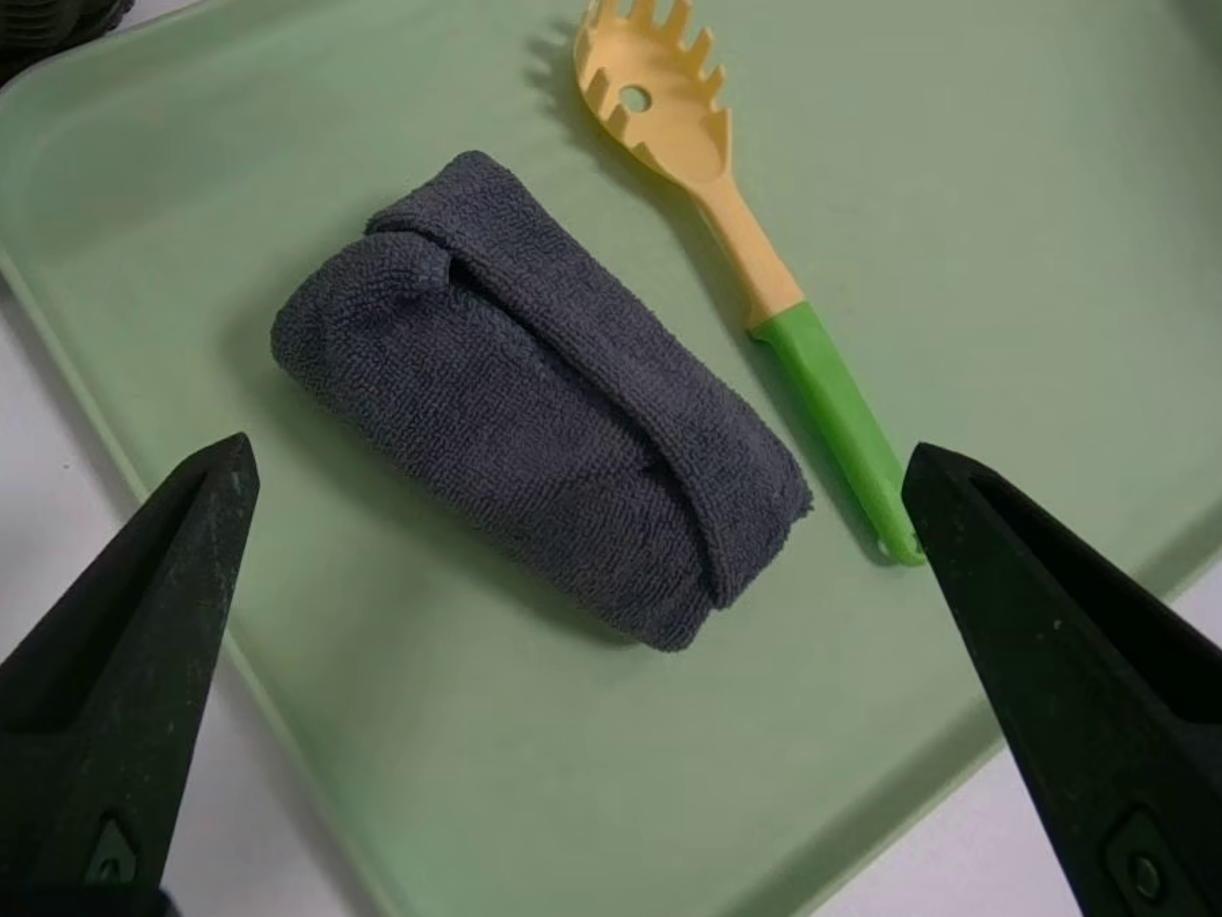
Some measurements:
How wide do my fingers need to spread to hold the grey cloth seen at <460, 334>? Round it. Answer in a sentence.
To grasp the grey cloth seen at <460, 334>, the gripper must open about 0.06 meters.

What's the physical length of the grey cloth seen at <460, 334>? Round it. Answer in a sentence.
From one end to the other, the grey cloth seen at <460, 334> is roughly 0.11 meters.

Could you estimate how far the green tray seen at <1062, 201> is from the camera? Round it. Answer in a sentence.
Seen from the camera, the green tray seen at <1062, 201> lies at a depth of 0.27 meters.

